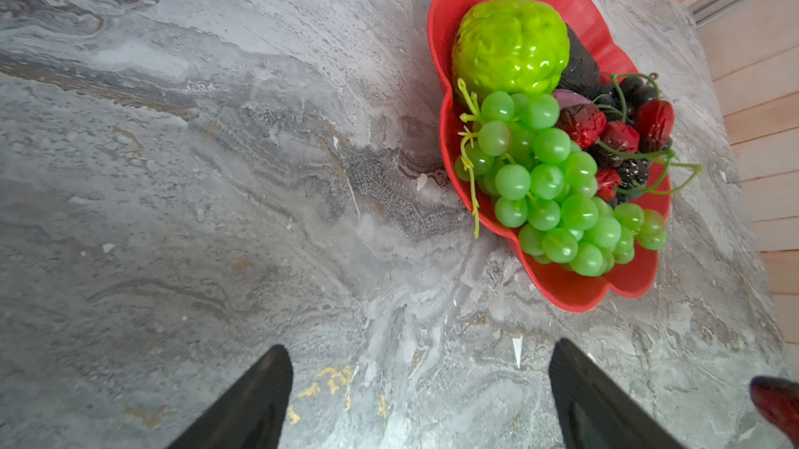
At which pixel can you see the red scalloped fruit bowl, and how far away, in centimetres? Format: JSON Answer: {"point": [579, 294], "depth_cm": 19.3}
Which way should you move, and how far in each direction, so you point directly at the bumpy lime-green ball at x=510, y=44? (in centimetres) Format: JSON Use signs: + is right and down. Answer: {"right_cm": 5.5, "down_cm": -7.5}
